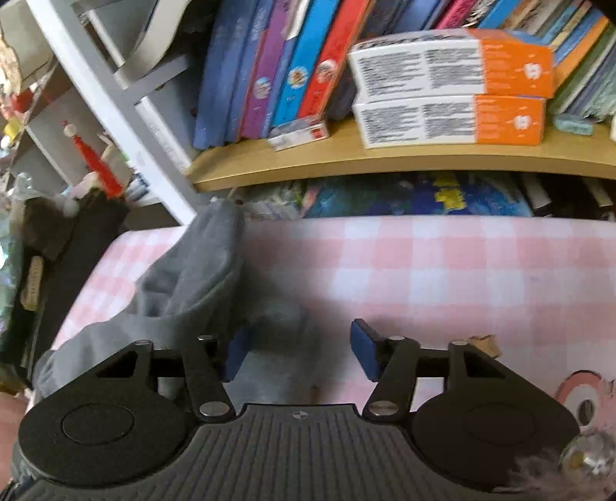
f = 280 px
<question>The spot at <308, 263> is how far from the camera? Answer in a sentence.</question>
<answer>The estimated depth of the spot at <308, 263> from the camera is 215 mm.</answer>
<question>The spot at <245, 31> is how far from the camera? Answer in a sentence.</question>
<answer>The estimated depth of the spot at <245, 31> from the camera is 204 mm.</answer>
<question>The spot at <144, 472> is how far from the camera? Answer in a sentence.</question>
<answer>The estimated depth of the spot at <144, 472> from the camera is 34 mm.</answer>
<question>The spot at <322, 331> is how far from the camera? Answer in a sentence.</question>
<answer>The estimated depth of the spot at <322, 331> from the camera is 175 mm.</answer>
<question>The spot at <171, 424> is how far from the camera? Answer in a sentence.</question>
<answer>The estimated depth of the spot at <171, 424> from the camera is 48 mm.</answer>
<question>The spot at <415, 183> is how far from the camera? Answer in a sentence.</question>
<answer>The estimated depth of the spot at <415, 183> from the camera is 285 mm.</answer>
